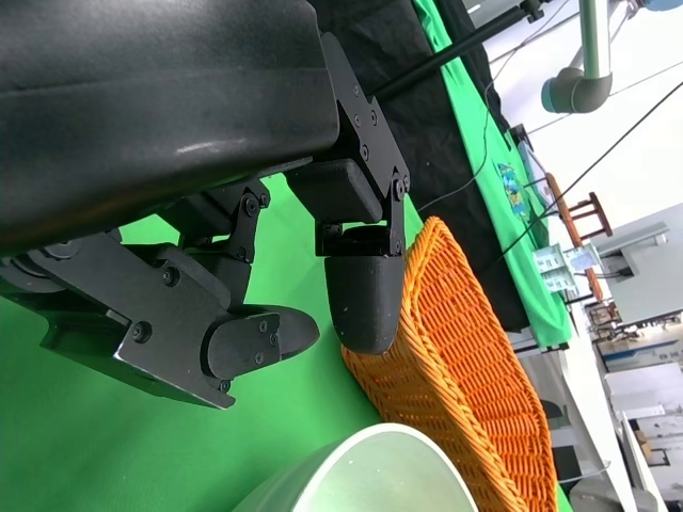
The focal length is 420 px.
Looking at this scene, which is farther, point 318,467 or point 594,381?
point 594,381

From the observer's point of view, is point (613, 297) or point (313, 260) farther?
point (613, 297)

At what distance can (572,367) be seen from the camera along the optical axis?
1046 millimetres

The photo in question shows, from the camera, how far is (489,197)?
33.74 inches

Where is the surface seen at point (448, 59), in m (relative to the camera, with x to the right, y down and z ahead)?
(0.182, -0.359, 0.755)

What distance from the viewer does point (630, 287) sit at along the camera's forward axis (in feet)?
3.946

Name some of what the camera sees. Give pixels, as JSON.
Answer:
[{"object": "wicker basket", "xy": [459, 373]}]

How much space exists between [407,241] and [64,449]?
439 millimetres

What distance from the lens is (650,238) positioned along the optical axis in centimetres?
128.5

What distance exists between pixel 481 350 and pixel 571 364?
2.386ft

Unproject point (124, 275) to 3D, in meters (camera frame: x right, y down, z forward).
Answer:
(-0.042, 0.003, 0.077)

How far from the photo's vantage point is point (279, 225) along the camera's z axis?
341mm

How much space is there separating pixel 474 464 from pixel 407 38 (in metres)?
0.734

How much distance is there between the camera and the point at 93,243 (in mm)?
72

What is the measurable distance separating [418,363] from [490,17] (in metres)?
1.438

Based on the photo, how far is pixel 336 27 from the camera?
0.809m

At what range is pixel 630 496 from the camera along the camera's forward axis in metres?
1.226

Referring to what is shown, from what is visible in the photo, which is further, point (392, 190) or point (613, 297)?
point (613, 297)
